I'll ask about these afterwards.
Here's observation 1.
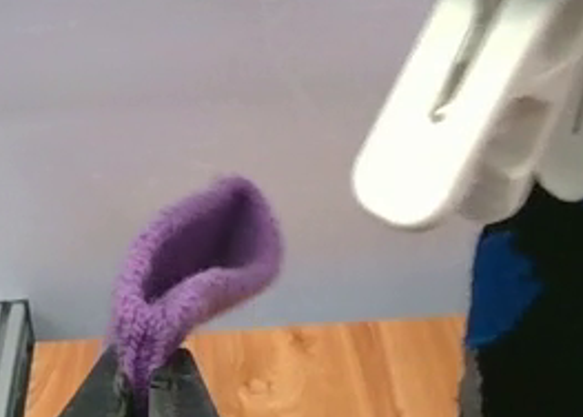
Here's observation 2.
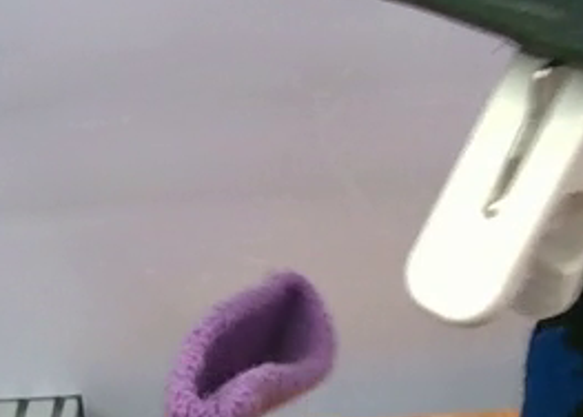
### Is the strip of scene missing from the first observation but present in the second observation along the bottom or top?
Top.

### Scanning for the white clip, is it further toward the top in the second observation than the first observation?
No.

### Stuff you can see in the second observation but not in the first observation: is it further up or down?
Up.

